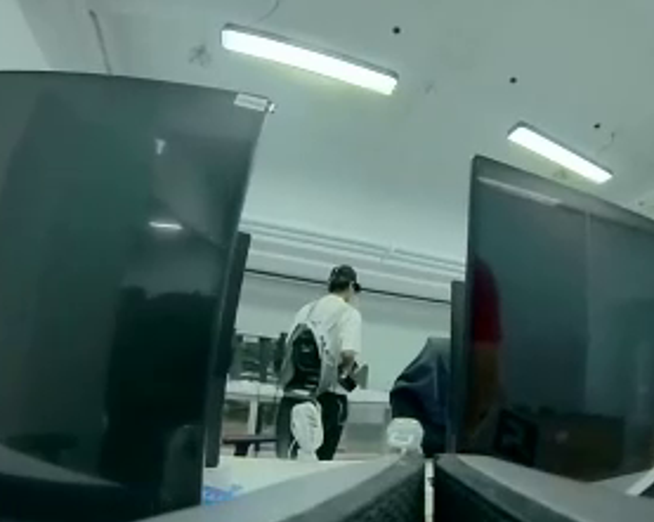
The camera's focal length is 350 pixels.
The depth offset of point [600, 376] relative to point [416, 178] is -3.65 m.
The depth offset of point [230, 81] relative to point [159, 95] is 3.06 m.
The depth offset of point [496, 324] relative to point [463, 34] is -2.06 m.
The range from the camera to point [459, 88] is 2.82 m.
